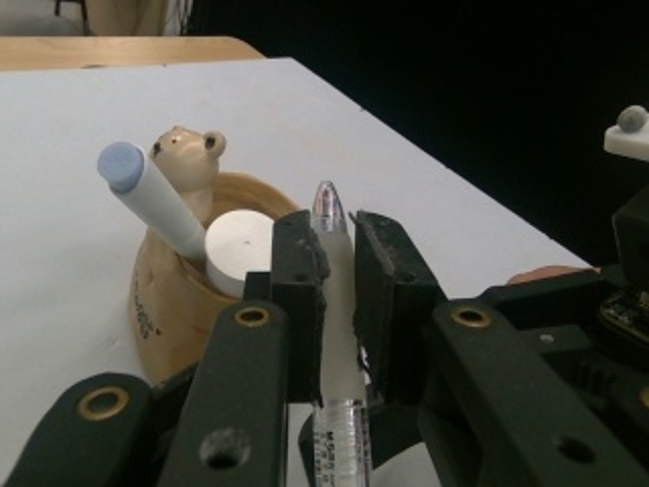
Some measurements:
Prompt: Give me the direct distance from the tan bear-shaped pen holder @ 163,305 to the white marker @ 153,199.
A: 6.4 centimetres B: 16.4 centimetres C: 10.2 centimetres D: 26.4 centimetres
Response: A

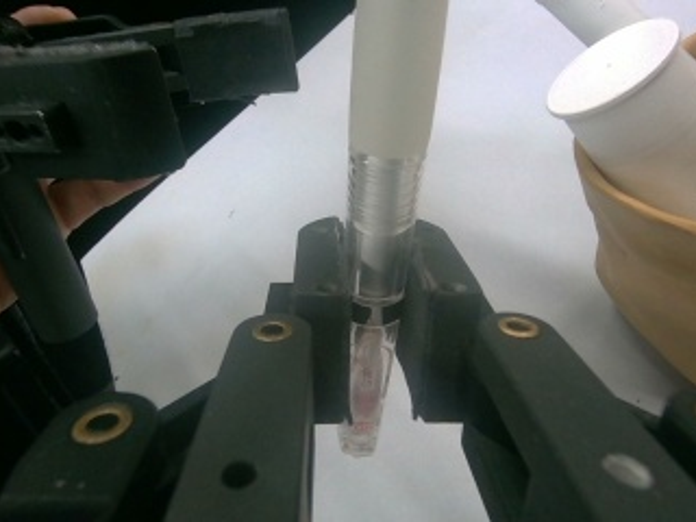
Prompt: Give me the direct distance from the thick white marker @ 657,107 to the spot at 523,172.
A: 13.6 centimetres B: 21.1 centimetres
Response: A

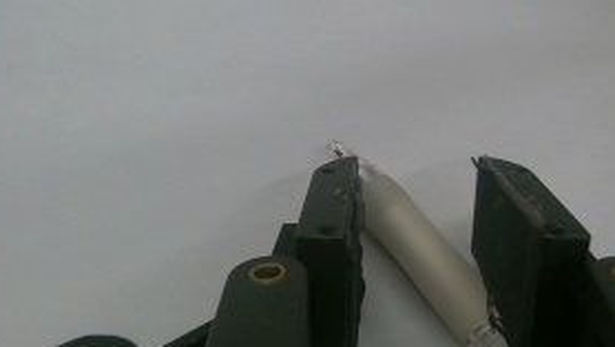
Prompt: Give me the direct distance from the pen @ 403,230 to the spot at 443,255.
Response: 0.9 centimetres

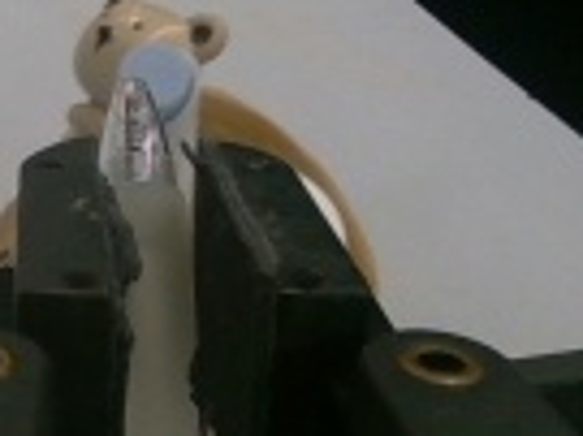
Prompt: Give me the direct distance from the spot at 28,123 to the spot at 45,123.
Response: 0.7 centimetres

